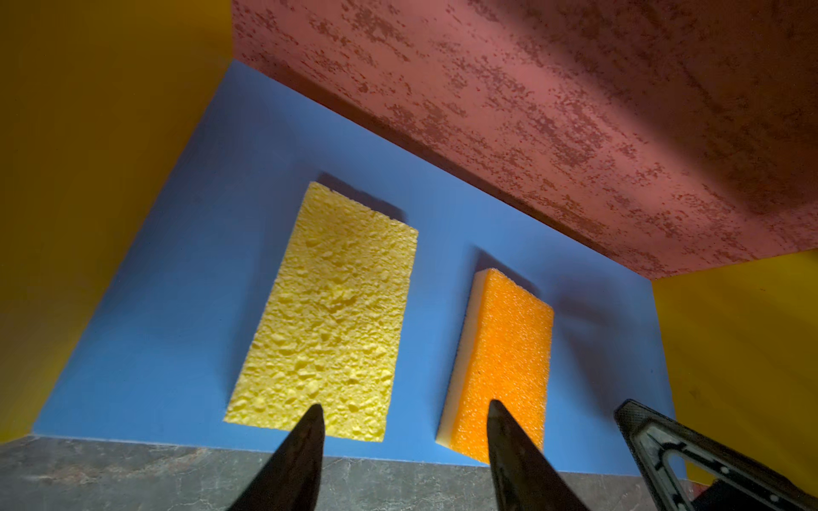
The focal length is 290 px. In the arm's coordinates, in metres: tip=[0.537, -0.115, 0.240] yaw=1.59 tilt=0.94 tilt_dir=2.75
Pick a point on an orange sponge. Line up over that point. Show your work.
Orange sponge: at (504, 350)
Going straight down, the gripper lands at: (348, 400)
Offset right in the picture ≈ 0.107 m
Offset up in the picture ≈ 0.025 m
Picture right, in the arm's axes = (cos(yaw), sin(yaw)) = (cos(1.59), sin(1.59)) = (-0.019, 1.000)
Picture up, in the arm's axes = (-sin(yaw), cos(yaw)) = (-1.000, -0.019)
Move = offset right * picture right + offset up * picture up = 0.107 * (-0.019, 1.000) + 0.025 * (-1.000, -0.019) = (-0.027, 0.107) m
New position = tip + move = (0.537, -0.115) + (-0.027, 0.107) = (0.510, -0.008) m
Distance to move = sqrt((-0.027)^2 + 0.107^2) = 0.110 m
Lined up to begin with (within 0.02 m)? 0.110 >= 0.02, so no
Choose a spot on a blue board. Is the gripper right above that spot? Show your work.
Blue board: at (146, 382)
Going straight down, the gripper lands at: (348, 400)
Offset right in the picture ≈ -0.087 m
Offset up in the picture ≈ 0.009 m
Picture right, in the arm's axes = (cos(yaw), sin(yaw)) = (cos(1.59), sin(1.59)) = (-0.019, 1.000)
Picture up, in the arm's axes = (-sin(yaw), cos(yaw)) = (-1.000, -0.019)
Move = offset right * picture right + offset up * picture up = -0.087 * (-0.019, 1.000) + 0.009 * (-1.000, -0.019) = (-0.007, -0.087) m
New position = tip + move = (0.537, -0.115) + (-0.007, -0.087) = (0.530, -0.202) m
Distance to move = sqrt((-0.007)^2 + (-0.087)^2) = 0.087 m
Lined up (within 0.02 m)? 0.087 >= 0.02, so no
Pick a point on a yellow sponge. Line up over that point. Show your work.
Yellow sponge: at (322, 355)
Going straight down, the gripper lands at: (348, 400)
Offset right in the picture ≈ -0.015 m
Offset up in the picture ≈ 0.020 m
Picture right, in the arm's axes = (cos(yaw), sin(yaw)) = (cos(1.59), sin(1.59)) = (-0.019, 1.000)
Picture up, in the arm's axes = (-sin(yaw), cos(yaw)) = (-1.000, -0.019)
Move = offset right * picture right + offset up * picture up = -0.015 * (-0.019, 1.000) + 0.020 * (-1.000, -0.019) = (-0.020, -0.015) m
New position = tip + move = (0.537, -0.115) + (-0.020, -0.015) = (0.517, -0.130) m
Distance to move = sqrt((-0.020)^2 + (-0.015)^2) = 0.025 m
Lined up to begin with (within 0.02 m)? 0.025 >= 0.02, so no
